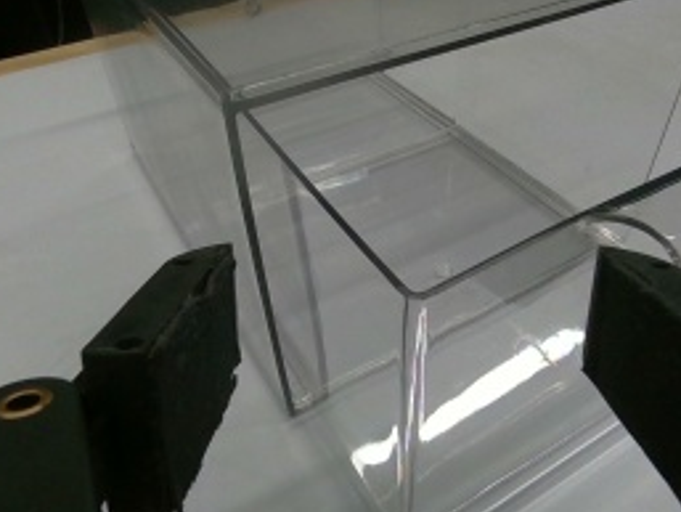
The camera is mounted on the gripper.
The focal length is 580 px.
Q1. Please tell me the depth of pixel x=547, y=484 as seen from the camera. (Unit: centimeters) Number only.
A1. 16.6

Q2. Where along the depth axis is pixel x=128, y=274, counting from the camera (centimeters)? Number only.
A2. 23.8

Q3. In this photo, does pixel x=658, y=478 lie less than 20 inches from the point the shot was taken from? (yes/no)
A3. yes

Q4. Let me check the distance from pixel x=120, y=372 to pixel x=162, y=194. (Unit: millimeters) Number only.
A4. 200

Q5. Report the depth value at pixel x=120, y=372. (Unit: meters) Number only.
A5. 0.068

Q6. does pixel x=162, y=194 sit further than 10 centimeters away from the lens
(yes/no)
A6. yes

